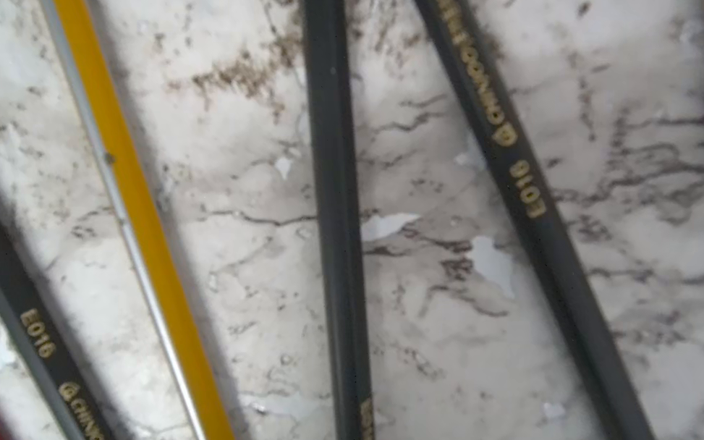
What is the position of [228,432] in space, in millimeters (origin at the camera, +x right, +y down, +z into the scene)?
(-24, 38, 92)

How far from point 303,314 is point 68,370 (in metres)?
0.047

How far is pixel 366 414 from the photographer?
0.290 ft

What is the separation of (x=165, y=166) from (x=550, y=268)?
7.0 cm

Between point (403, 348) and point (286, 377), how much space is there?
0.023 m

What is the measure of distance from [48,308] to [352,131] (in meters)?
0.069

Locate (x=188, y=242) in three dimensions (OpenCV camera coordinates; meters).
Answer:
(-0.031, 0.004, 0.091)

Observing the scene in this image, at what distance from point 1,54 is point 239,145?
1.80 inches

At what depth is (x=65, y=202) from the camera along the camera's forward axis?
0.301ft

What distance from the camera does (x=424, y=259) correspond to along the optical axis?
8.8cm

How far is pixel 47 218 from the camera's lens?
9.2cm

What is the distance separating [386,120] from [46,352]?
0.246ft

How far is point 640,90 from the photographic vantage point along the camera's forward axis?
0.081m

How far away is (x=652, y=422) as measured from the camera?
8.9 cm

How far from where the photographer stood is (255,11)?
84mm

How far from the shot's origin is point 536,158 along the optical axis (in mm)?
82

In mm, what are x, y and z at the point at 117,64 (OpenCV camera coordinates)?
(-41, -25, 87)

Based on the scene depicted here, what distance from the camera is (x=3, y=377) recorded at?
0.324ft
